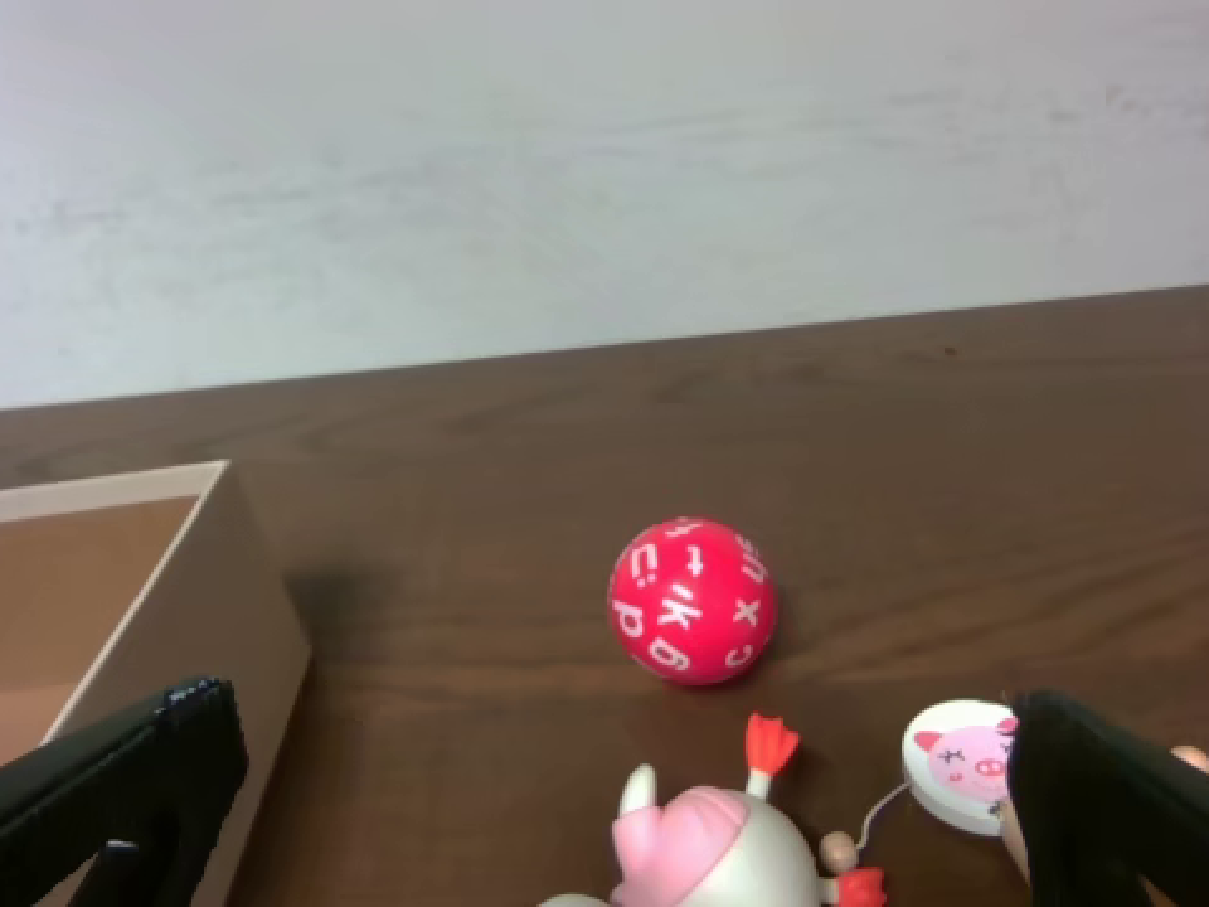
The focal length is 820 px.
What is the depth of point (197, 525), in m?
0.281
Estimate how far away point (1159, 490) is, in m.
0.386
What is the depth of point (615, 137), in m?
0.540
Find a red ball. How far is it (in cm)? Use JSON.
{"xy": [691, 588], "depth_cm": 28.4}
